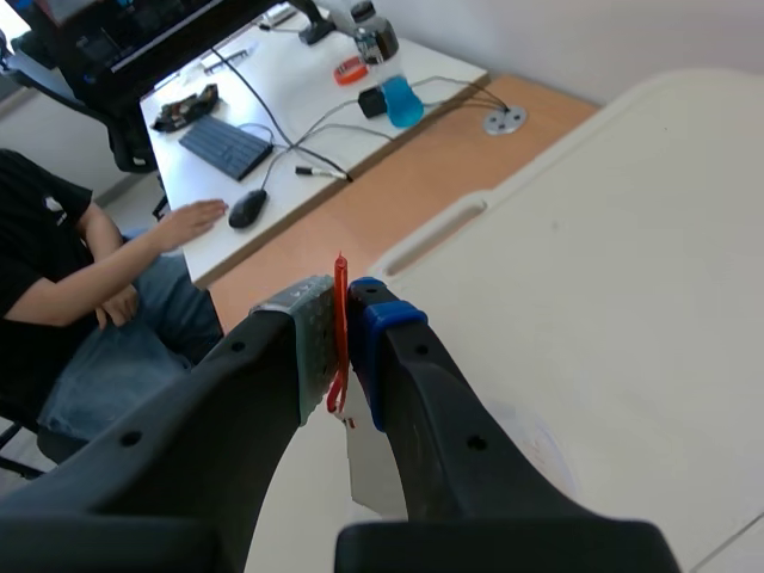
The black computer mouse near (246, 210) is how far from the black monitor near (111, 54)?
547 mm
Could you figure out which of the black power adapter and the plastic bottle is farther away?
The black power adapter
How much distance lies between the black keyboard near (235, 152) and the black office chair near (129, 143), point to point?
1568 mm
